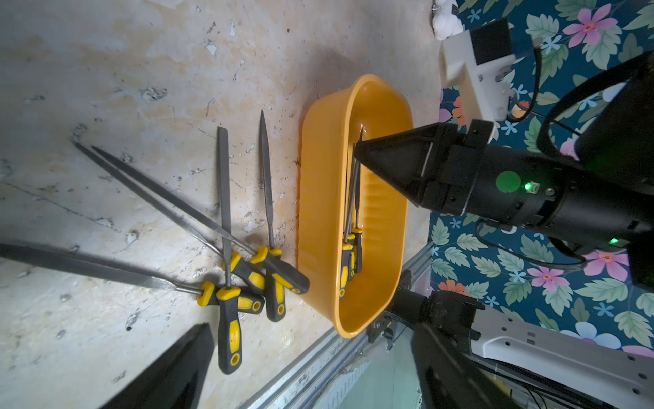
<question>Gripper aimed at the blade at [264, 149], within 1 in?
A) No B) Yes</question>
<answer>A</answer>
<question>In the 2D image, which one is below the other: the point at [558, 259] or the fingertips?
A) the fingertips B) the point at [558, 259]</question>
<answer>A</answer>
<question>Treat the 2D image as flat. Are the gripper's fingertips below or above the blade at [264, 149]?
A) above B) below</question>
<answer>B</answer>
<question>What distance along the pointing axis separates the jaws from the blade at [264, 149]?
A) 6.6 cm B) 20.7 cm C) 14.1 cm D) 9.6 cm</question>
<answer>C</answer>
